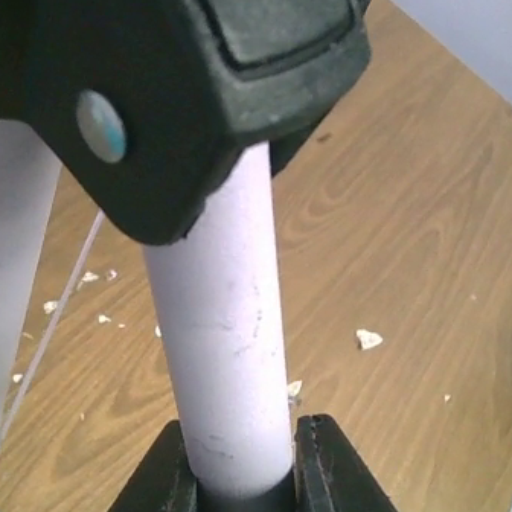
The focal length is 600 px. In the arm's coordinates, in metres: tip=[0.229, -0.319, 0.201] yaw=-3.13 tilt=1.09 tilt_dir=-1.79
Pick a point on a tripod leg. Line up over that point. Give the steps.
Tripod leg: pixel (215, 279)
Spot straight below the gripper: (253, 455)
Error right in the picture ≈ -0.021 m
Error up in the picture ≈ 0.004 m
Picture right, in the arm's axes = (cos(yaw), sin(yaw)) = (cos(-3.13), sin(-3.13)) = (-1.000, -0.012)
Picture up, in the arm's axes = (-sin(yaw), cos(yaw)) = (0.012, -1.000)
Move = error right × picture right + error up × picture up = -0.021 × (-1.000, -0.012) + 0.004 × (0.012, -1.000) = (0.021, -0.004) m
Target = tip + move = (0.229, -0.319) + (0.021, -0.004) = (0.250, -0.323) m
Length of the move = √(0.021² + (-0.004)²) = 0.021 m
Lined up to begin with (within 0.02 m)? 0.021 ≥ 0.02, so no
